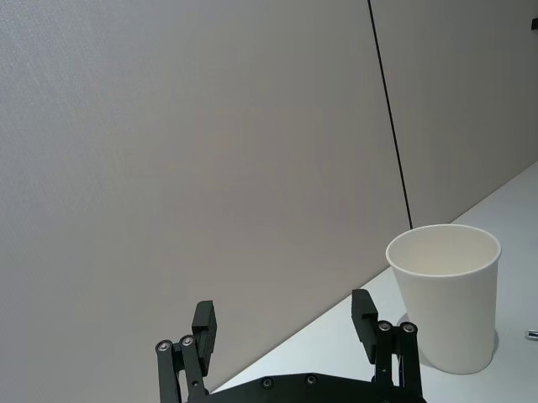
What's the biggest dimension of the pen holder seen at (446, 306) (meters)? A rough figure will do.
Roughly 0.13 meters.
